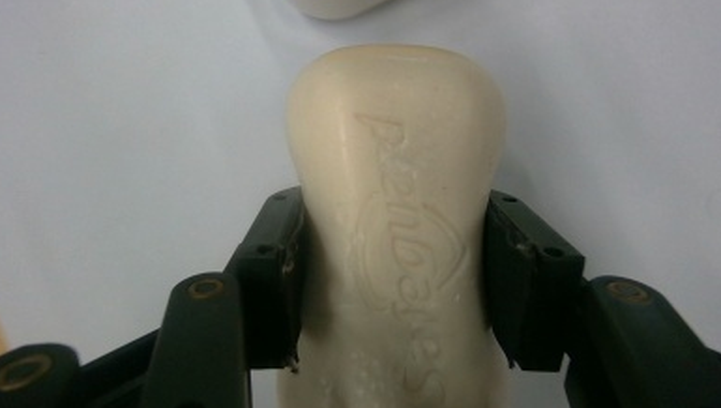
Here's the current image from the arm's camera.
Tell me whether pixel (x=49, y=0) is closer to the camera than the soap near (x=399, y=210).
[A] No [B] Yes
Answer: [A] No
Of pixel (x=452, y=270) and pixel (x=605, y=66), which one is farther from the camera?
[A] pixel (x=605, y=66) [B] pixel (x=452, y=270)
Answer: [A] pixel (x=605, y=66)
Who's farther from the camera here, pixel (x=573, y=294) or pixel (x=540, y=36)?
[A] pixel (x=540, y=36) [B] pixel (x=573, y=294)
Answer: [A] pixel (x=540, y=36)
